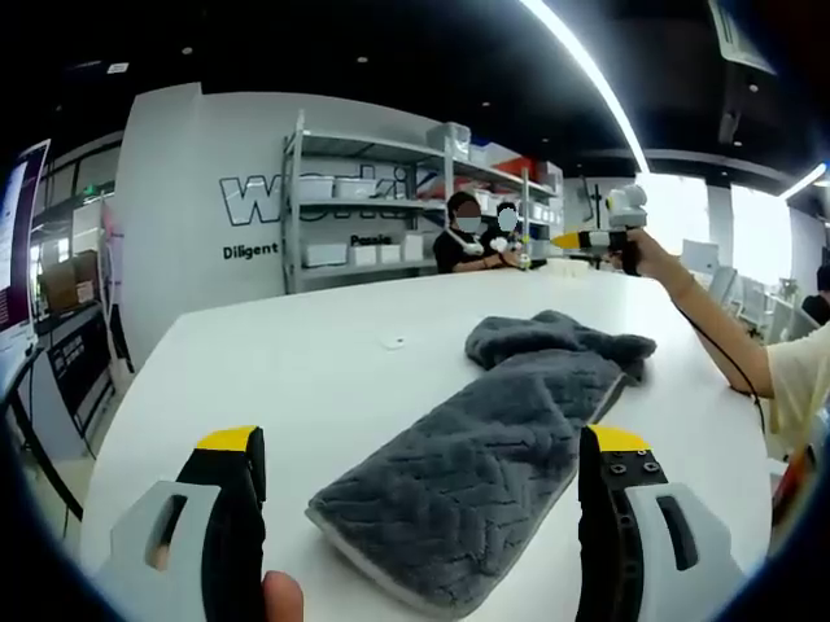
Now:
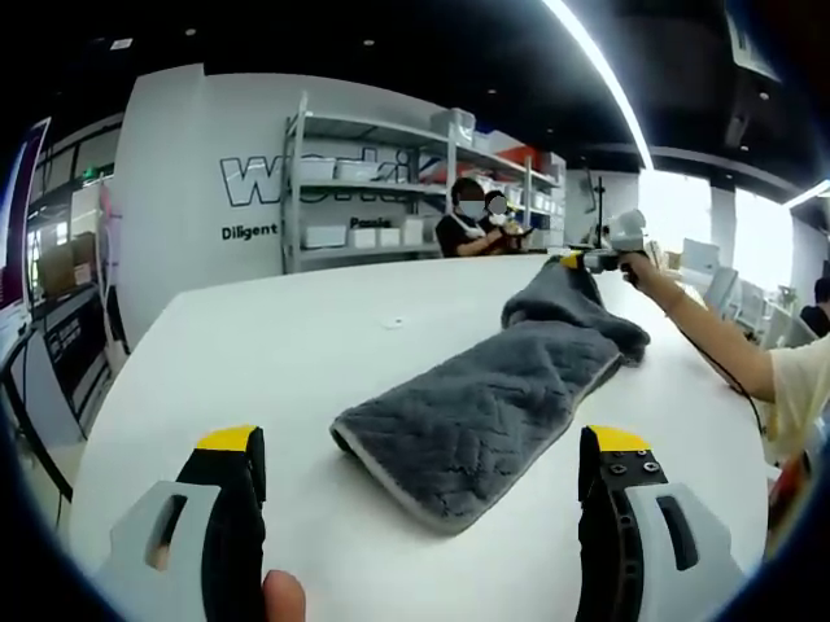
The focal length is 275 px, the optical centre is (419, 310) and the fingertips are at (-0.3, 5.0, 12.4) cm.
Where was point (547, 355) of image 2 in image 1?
[548, 393]
